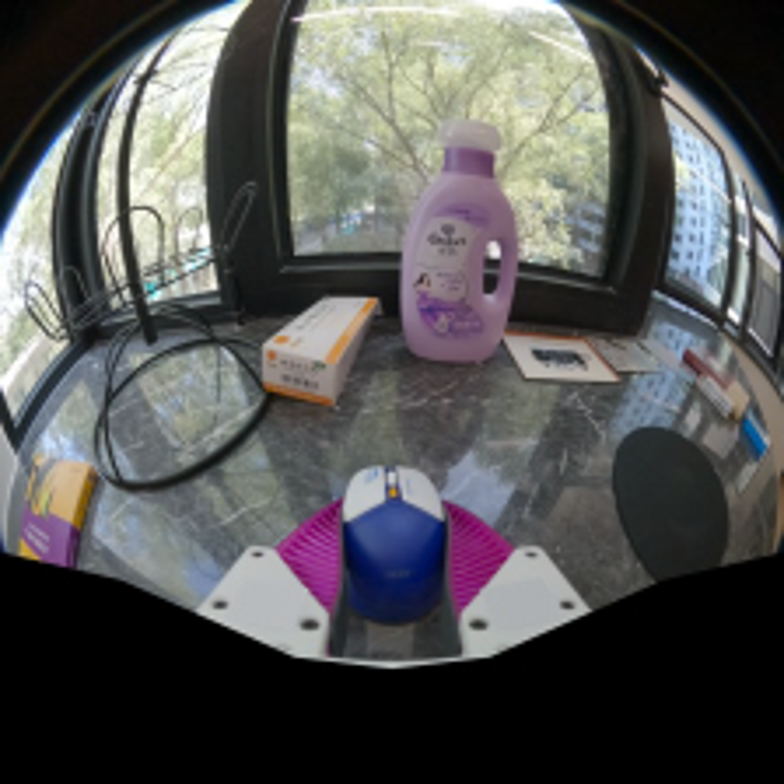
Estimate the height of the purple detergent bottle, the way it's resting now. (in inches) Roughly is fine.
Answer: As it sits, the purple detergent bottle is 10 inches tall.
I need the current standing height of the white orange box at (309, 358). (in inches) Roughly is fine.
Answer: The white orange box at (309, 358) stands 2 inches high.
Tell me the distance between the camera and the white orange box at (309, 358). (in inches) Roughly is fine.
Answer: Along the camera's viewing axis, the white orange box at (309, 358) is 10 inches out.
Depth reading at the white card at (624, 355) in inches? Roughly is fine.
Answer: Relative to the camera, the white card at (624, 355) sits at a depth of 16 inches.
